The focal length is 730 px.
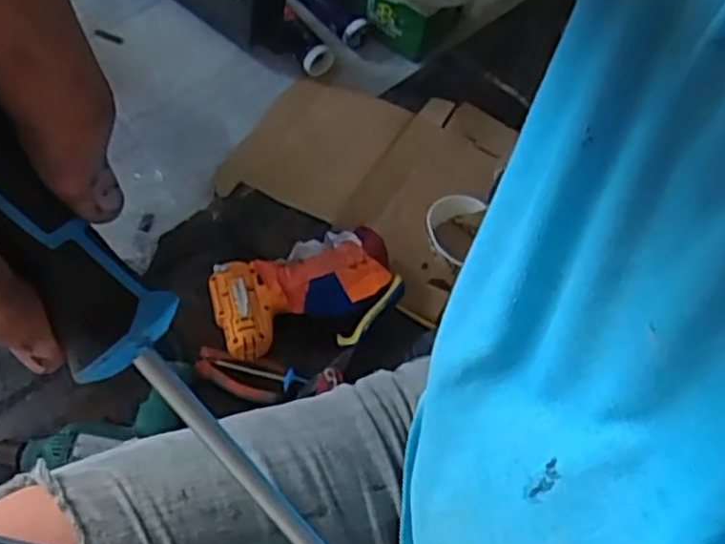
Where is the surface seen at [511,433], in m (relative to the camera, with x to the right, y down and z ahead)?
(0.068, 0.075, 0.344)

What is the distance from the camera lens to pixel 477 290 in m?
0.356

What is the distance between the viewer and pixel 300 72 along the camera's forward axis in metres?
1.116

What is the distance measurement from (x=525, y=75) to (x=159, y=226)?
0.572 m

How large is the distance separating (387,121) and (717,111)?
2.976 feet

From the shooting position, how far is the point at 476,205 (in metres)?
0.985

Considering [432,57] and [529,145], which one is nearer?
[529,145]

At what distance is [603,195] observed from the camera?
26.9 cm

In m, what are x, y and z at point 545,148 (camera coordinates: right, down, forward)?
(0.071, -0.049, 0.298)

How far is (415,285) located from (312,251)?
0.140 m

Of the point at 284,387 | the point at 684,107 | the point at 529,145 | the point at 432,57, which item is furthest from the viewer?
the point at 432,57

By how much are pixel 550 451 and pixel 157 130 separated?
88.7 cm

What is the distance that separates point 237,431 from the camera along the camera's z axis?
446mm

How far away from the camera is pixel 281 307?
860 millimetres

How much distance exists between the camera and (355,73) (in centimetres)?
113.6

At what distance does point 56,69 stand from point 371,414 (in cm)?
36.6

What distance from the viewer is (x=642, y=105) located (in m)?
0.250

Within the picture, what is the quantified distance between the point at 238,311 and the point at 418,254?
0.260 m

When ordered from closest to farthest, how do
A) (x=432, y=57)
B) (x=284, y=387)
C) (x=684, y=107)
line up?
(x=684, y=107)
(x=284, y=387)
(x=432, y=57)

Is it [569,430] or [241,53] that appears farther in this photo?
[241,53]

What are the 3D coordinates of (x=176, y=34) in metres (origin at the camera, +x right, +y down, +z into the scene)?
(-0.297, -0.377, 1.154)

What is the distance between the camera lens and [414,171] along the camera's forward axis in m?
1.043

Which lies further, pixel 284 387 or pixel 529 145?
pixel 284 387
